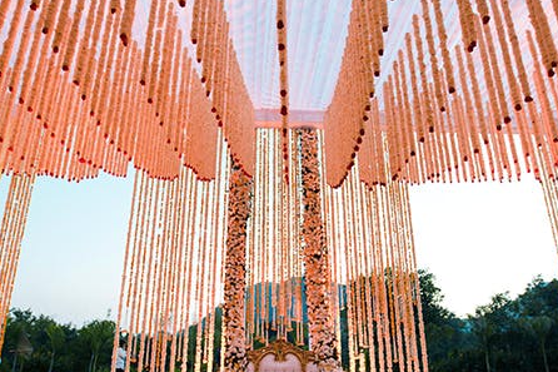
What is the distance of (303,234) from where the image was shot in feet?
21.6

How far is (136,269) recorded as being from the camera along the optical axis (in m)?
6.25

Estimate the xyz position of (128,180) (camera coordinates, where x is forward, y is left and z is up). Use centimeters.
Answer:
(673, 224, 6)

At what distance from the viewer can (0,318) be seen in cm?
594

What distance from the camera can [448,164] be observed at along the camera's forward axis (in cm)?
412

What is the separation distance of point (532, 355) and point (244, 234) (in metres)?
18.9

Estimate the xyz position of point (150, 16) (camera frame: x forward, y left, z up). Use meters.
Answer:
(2.44, 0.68, 0.89)

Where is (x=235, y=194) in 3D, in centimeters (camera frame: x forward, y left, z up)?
(673, 64, -14)

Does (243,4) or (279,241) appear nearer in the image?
(243,4)

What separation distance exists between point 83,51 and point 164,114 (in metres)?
0.87

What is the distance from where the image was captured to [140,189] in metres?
6.62

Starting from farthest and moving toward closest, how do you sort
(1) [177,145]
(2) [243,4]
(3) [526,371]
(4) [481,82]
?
1. (3) [526,371]
2. (4) [481,82]
3. (2) [243,4]
4. (1) [177,145]

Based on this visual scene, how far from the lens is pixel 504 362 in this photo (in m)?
19.4

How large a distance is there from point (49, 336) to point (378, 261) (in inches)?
728

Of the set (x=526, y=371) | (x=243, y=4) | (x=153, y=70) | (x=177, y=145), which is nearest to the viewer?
(x=153, y=70)

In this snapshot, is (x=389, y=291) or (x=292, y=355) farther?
(x=389, y=291)

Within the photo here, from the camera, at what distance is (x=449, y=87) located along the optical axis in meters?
2.31

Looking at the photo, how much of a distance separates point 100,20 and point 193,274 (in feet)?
15.3

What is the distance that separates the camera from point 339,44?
5.19 metres

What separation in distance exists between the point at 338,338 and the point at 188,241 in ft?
8.57

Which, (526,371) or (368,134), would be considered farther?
(526,371)

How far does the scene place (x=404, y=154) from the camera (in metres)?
3.64

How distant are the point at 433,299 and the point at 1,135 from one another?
93.9 ft
